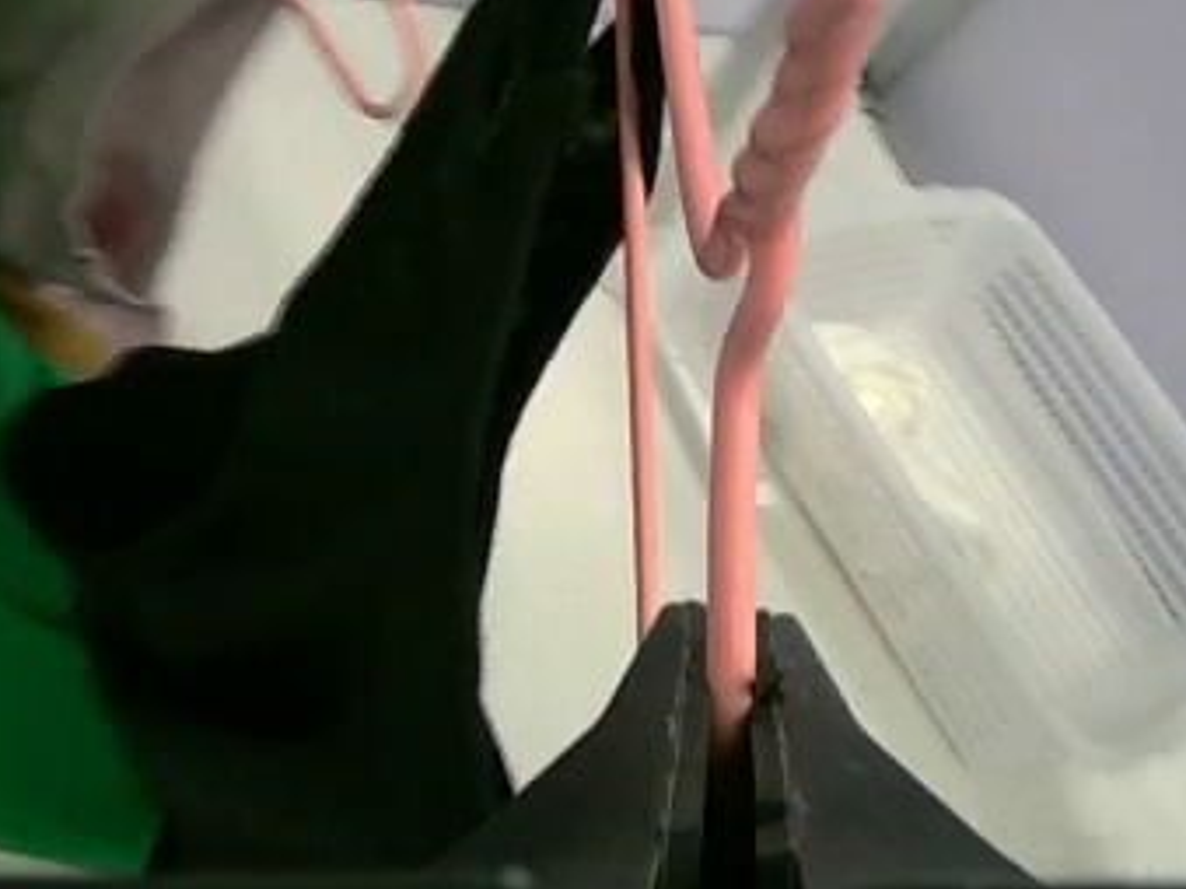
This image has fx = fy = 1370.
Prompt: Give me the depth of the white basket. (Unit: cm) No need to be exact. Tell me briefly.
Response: Close to 88 cm.

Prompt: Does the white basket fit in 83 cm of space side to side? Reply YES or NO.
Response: YES

